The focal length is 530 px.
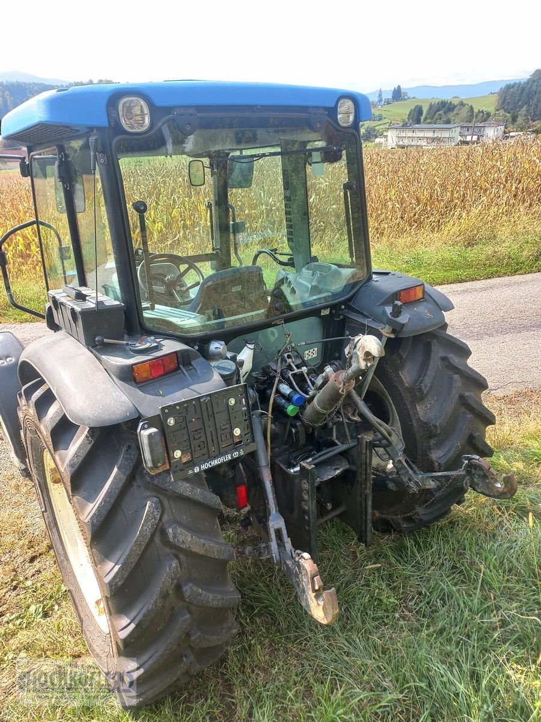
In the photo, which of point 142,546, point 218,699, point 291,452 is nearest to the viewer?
point 142,546

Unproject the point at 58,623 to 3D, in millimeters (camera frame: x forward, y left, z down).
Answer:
(2475, 995, 1228)

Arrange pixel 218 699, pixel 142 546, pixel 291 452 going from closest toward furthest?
pixel 142 546 → pixel 218 699 → pixel 291 452

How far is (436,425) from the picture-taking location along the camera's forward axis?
245 centimetres

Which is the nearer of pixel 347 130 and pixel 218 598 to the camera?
pixel 218 598

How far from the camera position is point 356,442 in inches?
93.2

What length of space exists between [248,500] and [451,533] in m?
1.12

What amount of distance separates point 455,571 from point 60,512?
6.32ft

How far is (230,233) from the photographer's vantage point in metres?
2.49

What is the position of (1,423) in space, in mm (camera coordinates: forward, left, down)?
(3002, 1527, 357)

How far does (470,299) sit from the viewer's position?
686 cm

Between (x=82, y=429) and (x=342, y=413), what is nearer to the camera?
(x=82, y=429)

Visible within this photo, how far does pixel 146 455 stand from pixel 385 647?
1338mm

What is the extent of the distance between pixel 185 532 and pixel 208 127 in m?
1.50

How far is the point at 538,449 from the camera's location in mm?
3334

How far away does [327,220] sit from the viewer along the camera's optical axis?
8.70ft

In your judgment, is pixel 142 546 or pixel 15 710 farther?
pixel 15 710

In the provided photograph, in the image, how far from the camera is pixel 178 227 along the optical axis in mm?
2199

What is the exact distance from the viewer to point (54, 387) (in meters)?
1.88

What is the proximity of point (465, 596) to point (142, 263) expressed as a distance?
6.50ft

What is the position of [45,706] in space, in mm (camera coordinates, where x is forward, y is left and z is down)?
(2105, 894, 1375)

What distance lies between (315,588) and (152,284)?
1.28m

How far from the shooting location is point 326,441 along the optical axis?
8.06 ft
